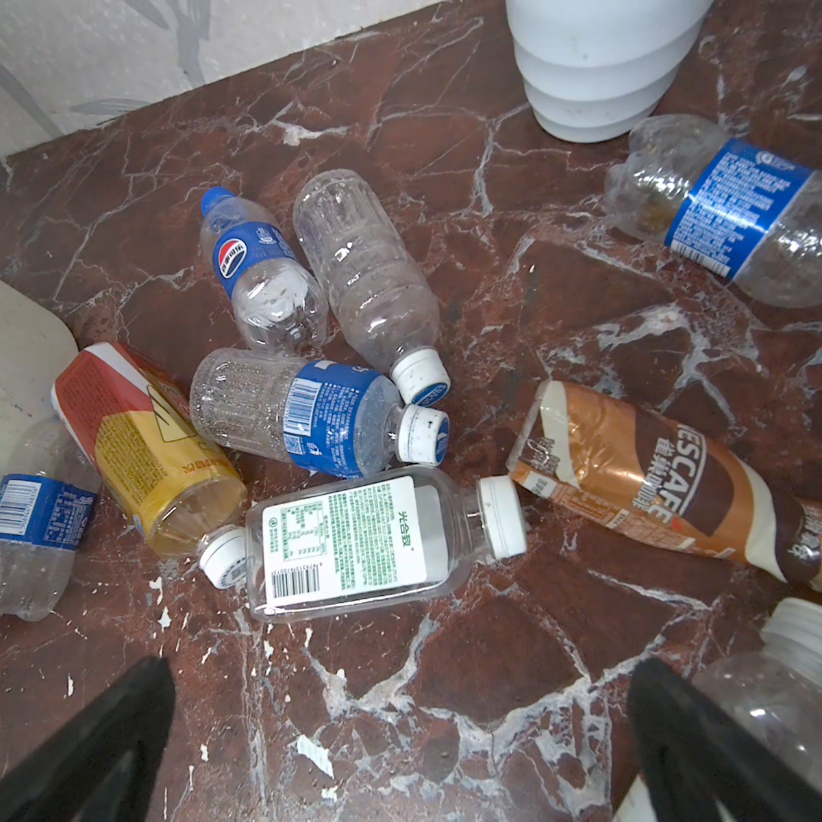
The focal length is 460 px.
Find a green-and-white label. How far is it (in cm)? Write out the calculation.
Location: (344, 543)
Edge pixels: (264, 556), (419, 528)
Size in the image = √((419 - 264)² + (556 - 528)²) = 158 px
Real size ≈ 9.1 cm
Distance from the camera = focal length · real size / size in the image = 460 · 9.1 / 158 = 26.5 cm
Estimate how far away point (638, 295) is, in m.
0.29
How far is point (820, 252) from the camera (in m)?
0.23
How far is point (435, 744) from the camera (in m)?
0.25
